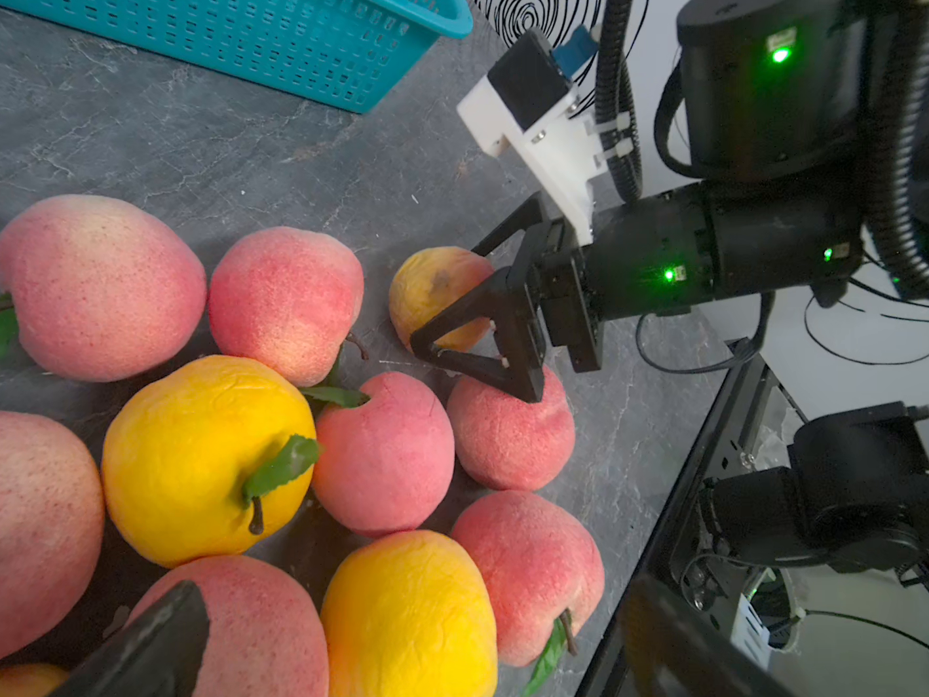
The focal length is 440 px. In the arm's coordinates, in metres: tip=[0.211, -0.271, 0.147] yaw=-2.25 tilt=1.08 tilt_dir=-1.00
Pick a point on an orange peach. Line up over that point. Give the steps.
Orange peach: at (287, 280)
Going straight down, the gripper lands at: (300, 606)
Error right in the picture ≈ -0.023 m
Error up in the picture ≈ 0.120 m
Picture right, in the arm's axes = (cos(yaw), sin(yaw)) = (cos(-2.25), sin(-2.25)) = (-0.628, -0.778)
Picture up, in the arm's axes = (-sin(yaw), cos(yaw)) = (0.778, -0.628)
Move = error right * picture right + error up * picture up = -0.023 * (-0.628, -0.778) + 0.120 * (0.778, -0.628) = (0.108, -0.057) m
Goal = tip + move = (0.211, -0.271) + (0.108, -0.057) = (0.319, -0.328) m
Length of the move = sqrt(0.108^2 + (-0.057)^2) = 0.122 m
Lined up to begin with (within 0.02 m)? 0.122 >= 0.02, so no
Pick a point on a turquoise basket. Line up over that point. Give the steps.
Turquoise basket: at (318, 25)
Going straight down, the gripper lands at: (300, 606)
Error right in the picture ≈ -0.032 m (as if seen from straight overhead; perspective puts the point's pixel right of the landing spot)
Error up in the picture ≈ 0.318 m
Picture right, in the arm's axes = (cos(yaw), sin(yaw)) = (cos(-2.25), sin(-2.25)) = (-0.628, -0.778)
Picture up, in the arm's axes = (-sin(yaw), cos(yaw)) = (0.778, -0.628)
Move = error right * picture right + error up * picture up = -0.032 * (-0.628, -0.778) + 0.318 * (0.778, -0.628) = (0.268, -0.175) m
Goal = tip + move = (0.211, -0.271) + (0.268, -0.175) = (0.479, -0.446) m
Length of the move = sqrt(0.268^2 + (-0.175)^2) = 0.320 m
Lined up to begin with (within 0.02 m)? 0.320 >= 0.02, so no
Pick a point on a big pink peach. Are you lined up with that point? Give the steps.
Big pink peach: at (387, 443)
Going straight down, the gripper lands at: (300, 606)
Error right in the picture ≈ 0.030 m
Error up in the picture ≈ 0.058 m
Picture right, in the arm's axes = (cos(yaw), sin(yaw)) = (cos(-2.25), sin(-2.25)) = (-0.628, -0.778)
Picture up, in the arm's axes = (-sin(yaw), cos(yaw)) = (0.778, -0.628)
Move = error right * picture right + error up * picture up = 0.030 * (-0.628, -0.778) + 0.058 * (0.778, -0.628) = (0.026, -0.060) m
Goal = tip + move = (0.211, -0.271) + (0.026, -0.060) = (0.237, -0.331) m
Length of the move = sqrt(0.026^2 + (-0.060)^2) = 0.065 m
Lined up (within 0.02 m)? 0.065 >= 0.02, so no
